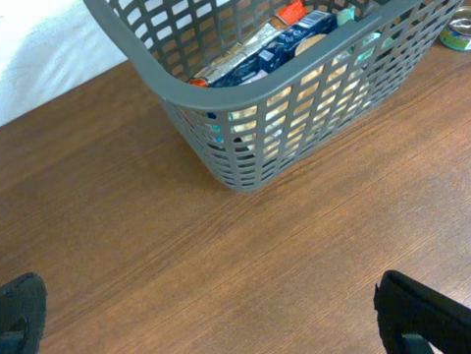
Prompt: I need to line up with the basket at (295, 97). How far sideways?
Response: 6.7 cm to the right

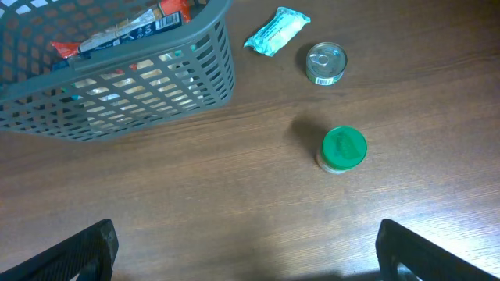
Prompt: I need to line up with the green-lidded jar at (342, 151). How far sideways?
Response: 14.2 cm to the right

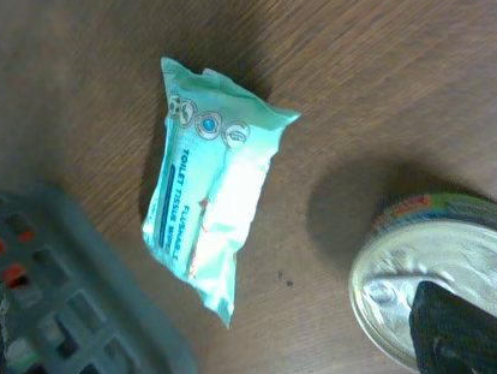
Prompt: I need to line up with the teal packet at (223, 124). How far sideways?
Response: 0.4 cm to the right

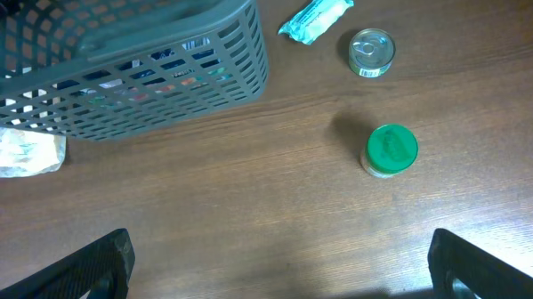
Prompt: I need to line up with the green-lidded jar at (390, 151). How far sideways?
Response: 14.2 cm to the right

